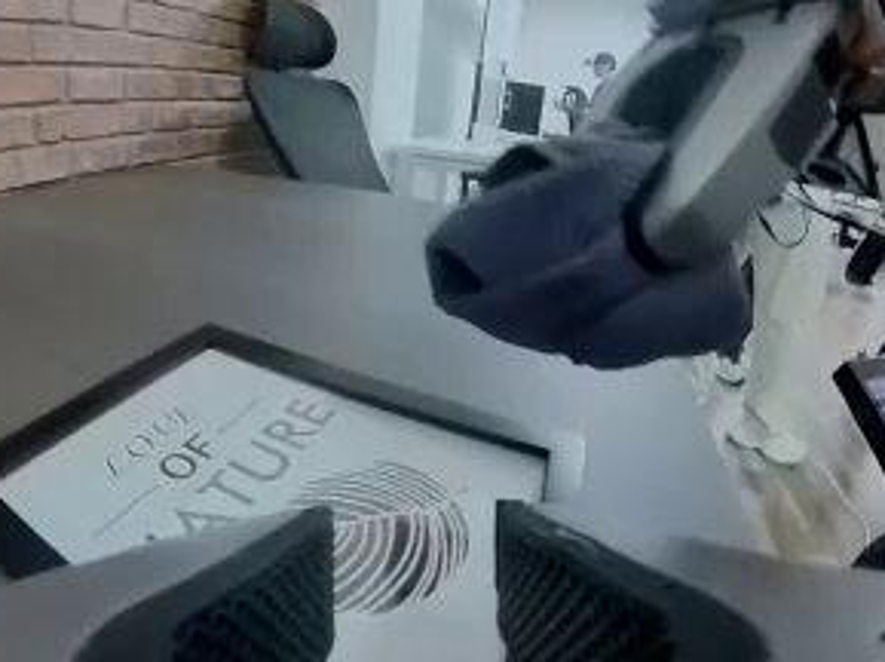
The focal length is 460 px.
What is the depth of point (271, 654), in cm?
7.2
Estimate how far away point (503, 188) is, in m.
0.126
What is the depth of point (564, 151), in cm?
12.1
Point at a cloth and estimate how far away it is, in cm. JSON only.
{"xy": [537, 265], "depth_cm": 12.1}
